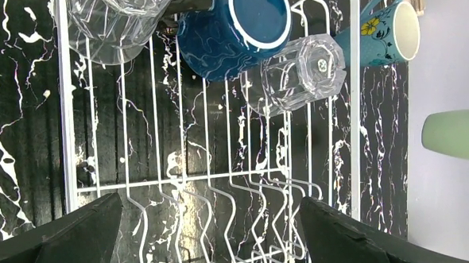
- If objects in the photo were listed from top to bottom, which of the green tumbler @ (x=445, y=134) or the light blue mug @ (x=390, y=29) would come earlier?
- The light blue mug
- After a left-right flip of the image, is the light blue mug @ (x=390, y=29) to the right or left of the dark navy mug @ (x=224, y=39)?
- Left
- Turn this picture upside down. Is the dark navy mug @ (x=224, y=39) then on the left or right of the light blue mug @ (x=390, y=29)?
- Right
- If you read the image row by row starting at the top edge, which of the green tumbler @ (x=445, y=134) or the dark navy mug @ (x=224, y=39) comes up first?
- The dark navy mug
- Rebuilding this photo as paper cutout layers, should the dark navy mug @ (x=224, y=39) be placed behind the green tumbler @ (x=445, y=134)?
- No
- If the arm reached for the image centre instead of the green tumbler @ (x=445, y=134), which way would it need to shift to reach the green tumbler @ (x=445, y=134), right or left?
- Right
